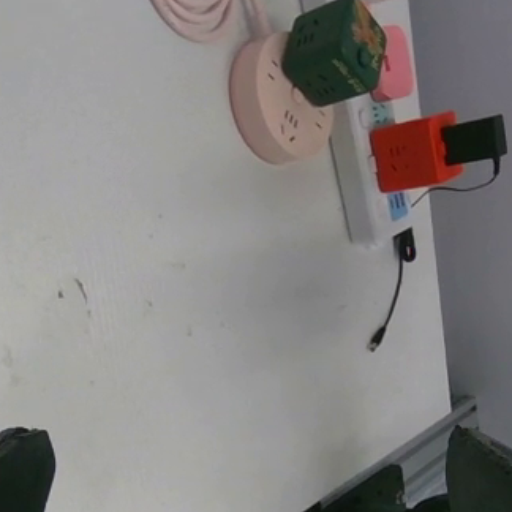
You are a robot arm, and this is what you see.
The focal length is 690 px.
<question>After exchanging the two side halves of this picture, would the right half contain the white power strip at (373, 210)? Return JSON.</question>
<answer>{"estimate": "no"}</answer>
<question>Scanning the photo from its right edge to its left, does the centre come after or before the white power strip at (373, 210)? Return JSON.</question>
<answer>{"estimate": "after"}</answer>
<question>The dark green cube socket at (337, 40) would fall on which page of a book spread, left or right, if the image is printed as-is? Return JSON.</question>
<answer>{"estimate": "right"}</answer>
